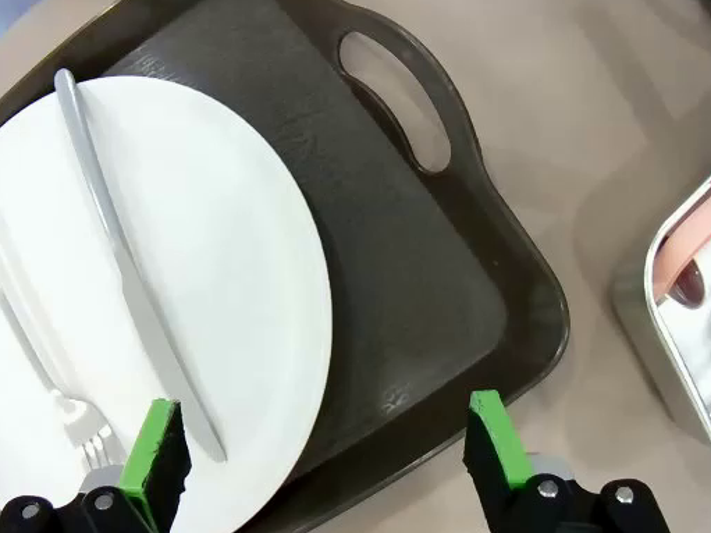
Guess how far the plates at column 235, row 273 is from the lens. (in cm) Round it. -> 23 centimetres
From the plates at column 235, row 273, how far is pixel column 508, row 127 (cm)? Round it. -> 16 centimetres
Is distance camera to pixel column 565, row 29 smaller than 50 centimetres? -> Yes
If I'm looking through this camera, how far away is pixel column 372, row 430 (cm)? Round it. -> 23 centimetres
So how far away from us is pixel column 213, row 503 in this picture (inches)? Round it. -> 8 inches
